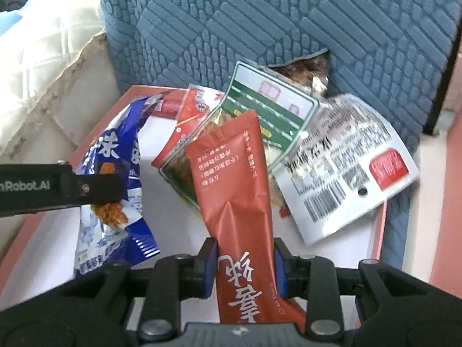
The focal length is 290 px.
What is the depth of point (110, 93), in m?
0.320
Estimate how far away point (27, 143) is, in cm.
22.1
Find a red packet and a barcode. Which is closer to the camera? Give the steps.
Red packet: pixel (227, 158), depth ≈ 13.3 cm
Barcode: pixel (322, 204), depth ≈ 21.3 cm
Comparison: 13.3 < 21.3
Closer to the camera: red packet
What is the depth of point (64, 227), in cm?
25.2
